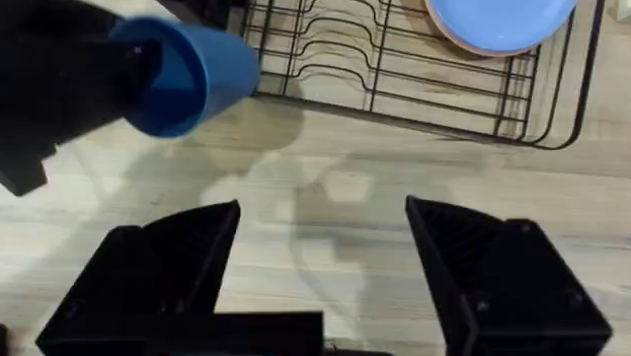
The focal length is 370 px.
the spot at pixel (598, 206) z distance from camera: 47.0 cm
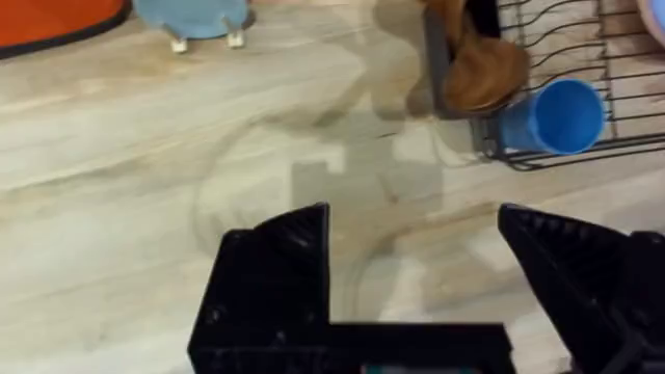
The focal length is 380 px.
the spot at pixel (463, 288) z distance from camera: 51.2 cm
